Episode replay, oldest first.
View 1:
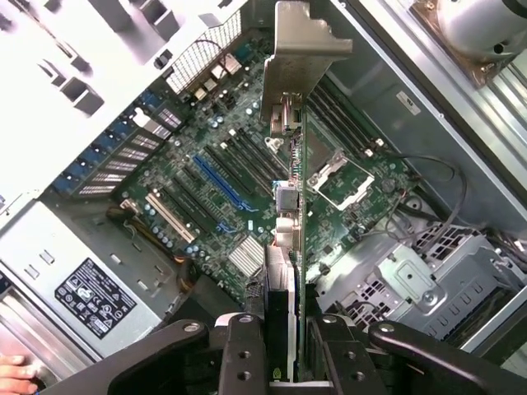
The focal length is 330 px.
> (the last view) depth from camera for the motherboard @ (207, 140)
Close to 44.4 centimeters.
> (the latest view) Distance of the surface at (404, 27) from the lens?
The depth is 47.4 centimeters.
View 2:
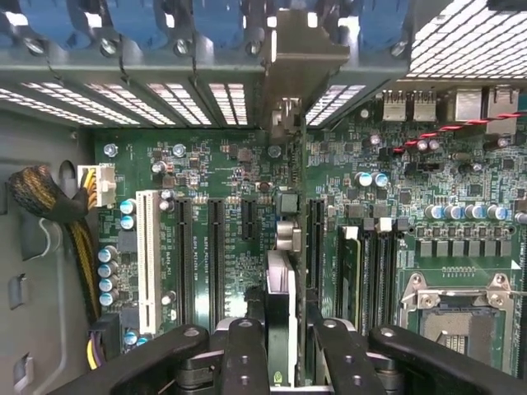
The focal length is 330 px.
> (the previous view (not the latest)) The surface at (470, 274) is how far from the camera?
Approximately 38.4 centimeters.
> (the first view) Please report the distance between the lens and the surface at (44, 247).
Roughly 30.1 centimeters from the viewpoint.
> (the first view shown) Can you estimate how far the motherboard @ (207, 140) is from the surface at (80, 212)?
Best guess: 18.2 centimeters.
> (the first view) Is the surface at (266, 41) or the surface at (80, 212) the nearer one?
Should be the surface at (80, 212).
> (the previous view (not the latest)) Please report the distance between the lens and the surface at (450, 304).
It's roughly 38.6 centimeters from the lens.
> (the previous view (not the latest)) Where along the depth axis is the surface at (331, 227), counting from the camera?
45.6 centimeters from the camera.
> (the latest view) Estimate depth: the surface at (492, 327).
I'd say 21.1 centimeters.
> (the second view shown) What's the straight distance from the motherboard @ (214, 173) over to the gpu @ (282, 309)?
About 10.5 centimeters.
